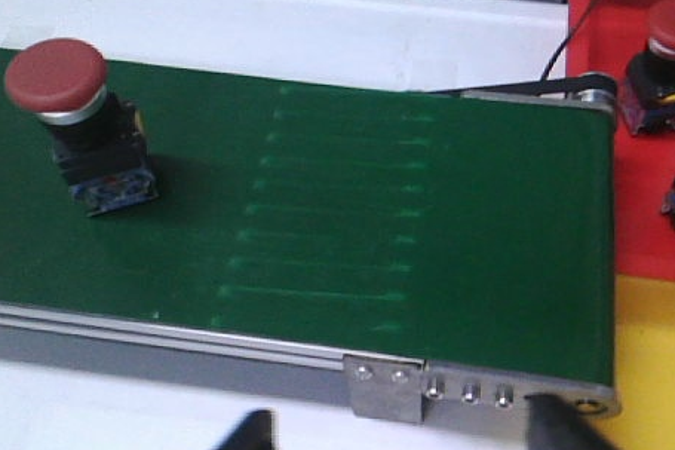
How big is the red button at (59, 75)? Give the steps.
Real size ≈ 3.8 cm
Edges: (5, 75), (106, 75)
Size in pixels = 106 − 5 = 101 px
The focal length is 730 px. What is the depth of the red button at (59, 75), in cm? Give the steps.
Distance = focal length × real size / size in pixels = 730 × 3.8 / 101 = 27.5 cm
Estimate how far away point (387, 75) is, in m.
0.479
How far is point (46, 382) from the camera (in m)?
0.372
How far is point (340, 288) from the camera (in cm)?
31.7
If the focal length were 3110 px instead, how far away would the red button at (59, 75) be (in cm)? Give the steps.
Distance = focal length × real size / size in pixels = 3110 × 3.8 / 101 = 117.0 cm
